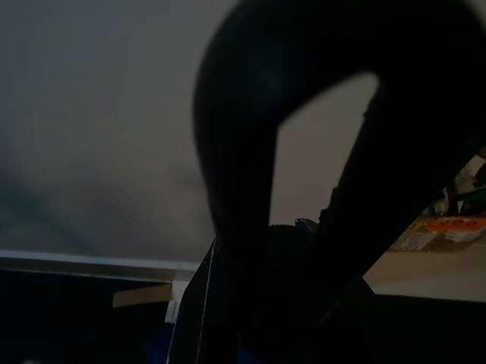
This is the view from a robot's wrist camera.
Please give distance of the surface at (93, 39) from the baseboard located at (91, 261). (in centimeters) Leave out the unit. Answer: 55.0
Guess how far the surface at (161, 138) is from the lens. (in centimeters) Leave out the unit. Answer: 36.4
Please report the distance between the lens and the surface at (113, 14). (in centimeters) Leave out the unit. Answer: 25.2
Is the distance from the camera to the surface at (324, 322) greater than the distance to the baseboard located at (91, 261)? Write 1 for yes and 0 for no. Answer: 0
